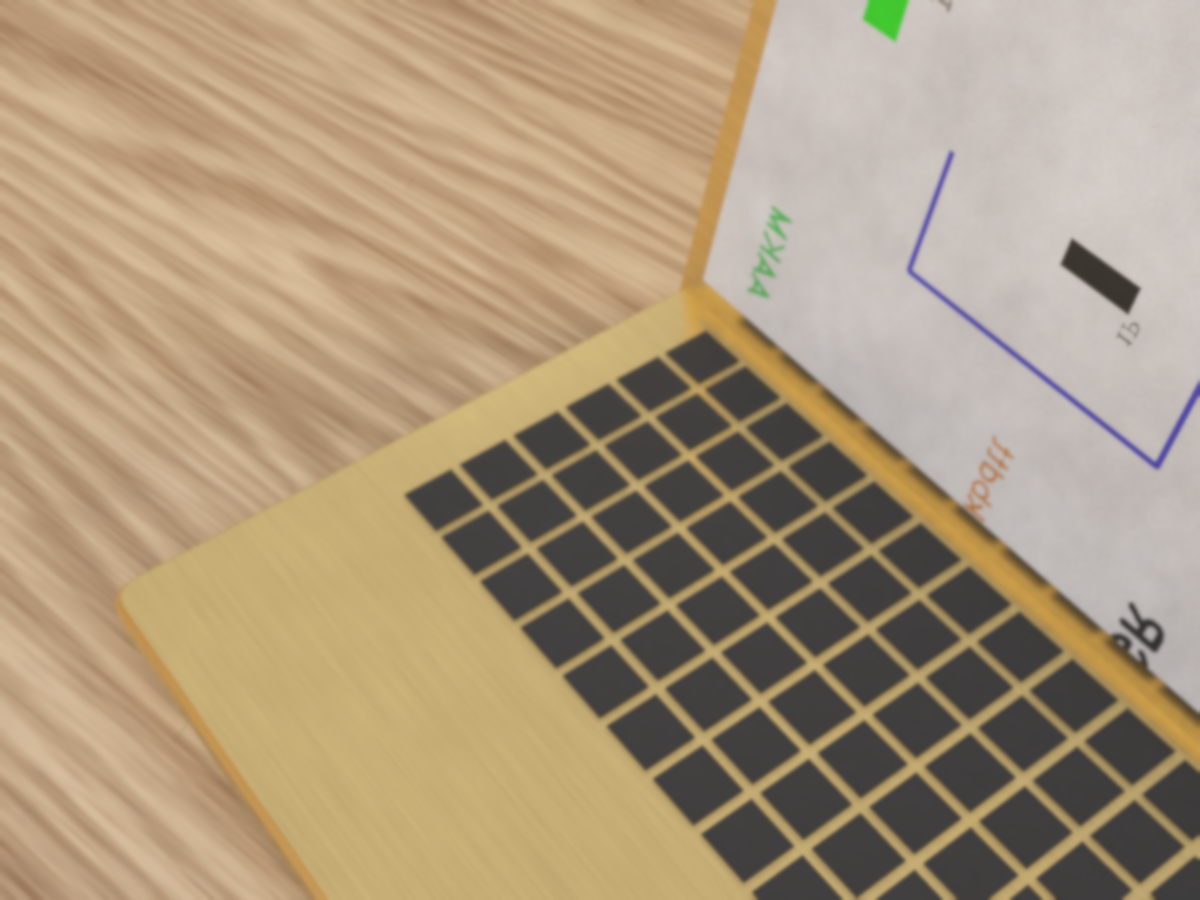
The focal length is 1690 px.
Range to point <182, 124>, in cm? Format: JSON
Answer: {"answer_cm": 60.8}
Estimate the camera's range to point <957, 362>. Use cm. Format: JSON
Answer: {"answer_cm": 45.3}
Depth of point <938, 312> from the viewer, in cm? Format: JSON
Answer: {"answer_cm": 45.3}
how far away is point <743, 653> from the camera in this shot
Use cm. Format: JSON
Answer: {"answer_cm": 44.5}
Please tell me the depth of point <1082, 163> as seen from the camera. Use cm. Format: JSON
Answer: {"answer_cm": 40.1}
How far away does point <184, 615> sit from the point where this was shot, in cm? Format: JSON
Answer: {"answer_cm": 45.2}
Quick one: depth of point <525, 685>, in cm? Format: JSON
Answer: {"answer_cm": 43.8}
